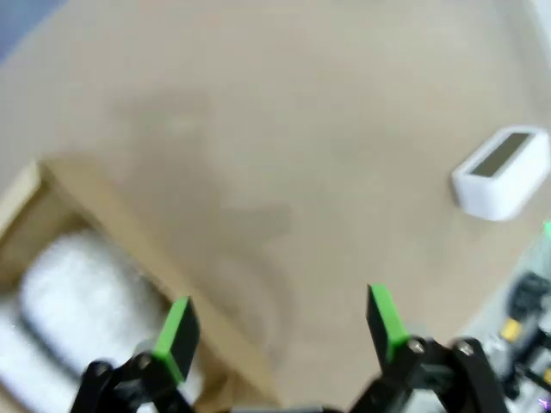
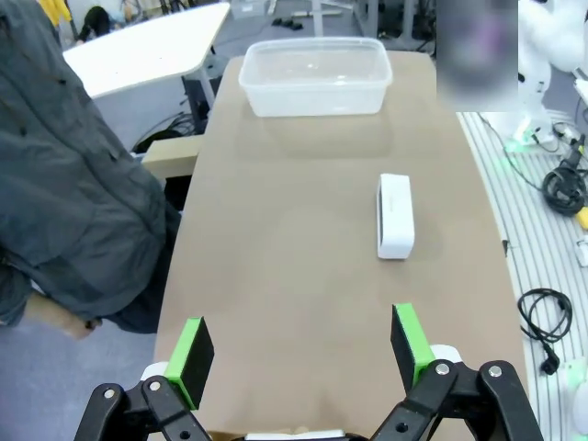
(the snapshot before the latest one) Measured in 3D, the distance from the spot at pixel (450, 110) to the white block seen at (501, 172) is 89 millimetres.
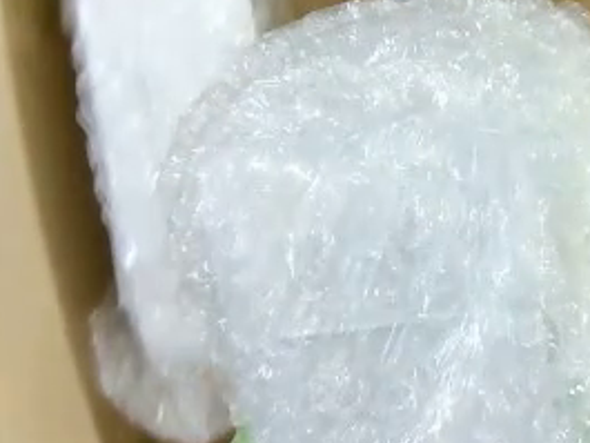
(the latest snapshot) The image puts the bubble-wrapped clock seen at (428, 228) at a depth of 103 millimetres.
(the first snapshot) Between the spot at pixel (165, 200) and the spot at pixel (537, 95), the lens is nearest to the spot at pixel (165, 200).
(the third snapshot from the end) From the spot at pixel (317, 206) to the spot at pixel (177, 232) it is 123 millimetres.
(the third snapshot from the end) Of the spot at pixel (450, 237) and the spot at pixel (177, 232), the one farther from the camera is the spot at pixel (450, 237).
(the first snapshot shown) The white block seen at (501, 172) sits 257 millimetres from the camera.
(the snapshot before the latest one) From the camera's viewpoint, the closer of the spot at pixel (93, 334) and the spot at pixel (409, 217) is the spot at pixel (409, 217).
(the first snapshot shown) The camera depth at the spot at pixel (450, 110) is 296 millimetres.
